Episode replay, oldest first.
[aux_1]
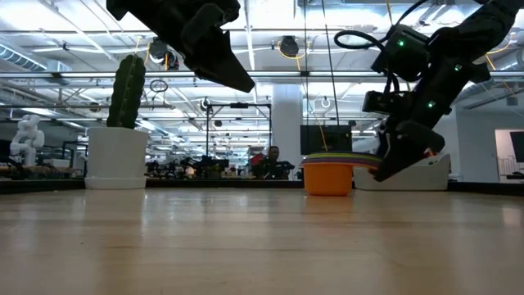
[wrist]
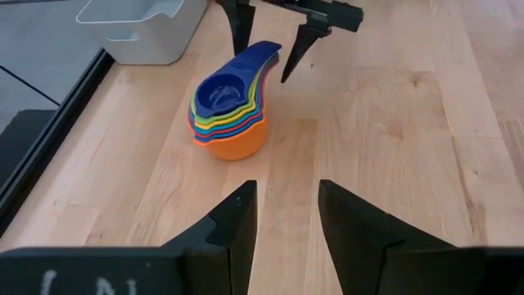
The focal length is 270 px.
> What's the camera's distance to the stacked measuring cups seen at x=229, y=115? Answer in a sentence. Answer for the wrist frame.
The camera sees the stacked measuring cups seen at x=229, y=115 at a depth of 10.1 in.
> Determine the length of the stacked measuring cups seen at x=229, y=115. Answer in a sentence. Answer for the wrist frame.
The estimate for the length of the stacked measuring cups seen at x=229, y=115 is 4.6 in.
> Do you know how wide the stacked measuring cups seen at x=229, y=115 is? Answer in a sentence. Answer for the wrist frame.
The real-world width of the stacked measuring cups seen at x=229, y=115 is close to 2.8 in.
